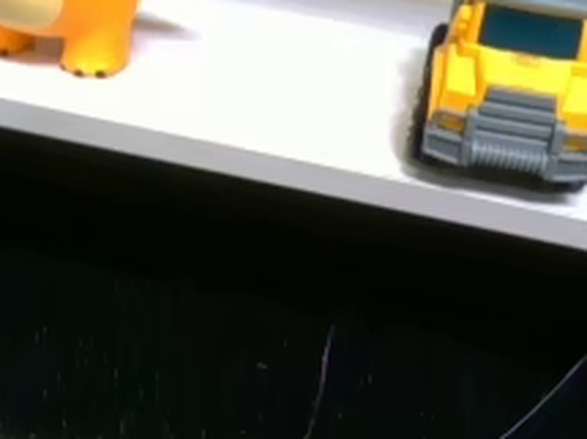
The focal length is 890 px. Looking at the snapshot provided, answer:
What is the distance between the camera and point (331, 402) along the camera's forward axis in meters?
0.330

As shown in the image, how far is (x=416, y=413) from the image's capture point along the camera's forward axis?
327 millimetres

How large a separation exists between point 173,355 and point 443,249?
14.8 cm

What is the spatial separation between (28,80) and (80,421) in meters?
0.122

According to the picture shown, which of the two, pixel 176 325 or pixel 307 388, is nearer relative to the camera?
pixel 307 388

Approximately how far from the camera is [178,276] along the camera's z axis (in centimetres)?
39.4

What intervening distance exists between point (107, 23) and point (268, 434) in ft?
0.517

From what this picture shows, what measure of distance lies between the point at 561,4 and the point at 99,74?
168 millimetres

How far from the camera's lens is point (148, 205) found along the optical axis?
0.444 metres

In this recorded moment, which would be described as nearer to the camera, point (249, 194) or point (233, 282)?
point (233, 282)

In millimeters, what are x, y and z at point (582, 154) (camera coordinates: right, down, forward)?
(92, -21, 273)

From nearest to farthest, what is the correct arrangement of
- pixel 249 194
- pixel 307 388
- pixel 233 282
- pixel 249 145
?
pixel 249 145 < pixel 307 388 < pixel 233 282 < pixel 249 194

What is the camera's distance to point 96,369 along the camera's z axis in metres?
0.339

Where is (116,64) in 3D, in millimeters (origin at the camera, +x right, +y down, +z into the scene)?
(-64, -57, 342)

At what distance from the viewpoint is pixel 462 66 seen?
281 millimetres

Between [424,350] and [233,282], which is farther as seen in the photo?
[233,282]

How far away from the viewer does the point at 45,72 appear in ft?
1.116

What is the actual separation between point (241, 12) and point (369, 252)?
4.89 inches

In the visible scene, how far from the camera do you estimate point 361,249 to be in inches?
16.64

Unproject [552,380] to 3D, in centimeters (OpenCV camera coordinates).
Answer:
(10.6, 6.5, 34.8)

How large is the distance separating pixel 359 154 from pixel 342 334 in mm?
93

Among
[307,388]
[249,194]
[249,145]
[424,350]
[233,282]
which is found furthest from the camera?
[249,194]

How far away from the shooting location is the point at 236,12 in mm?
415
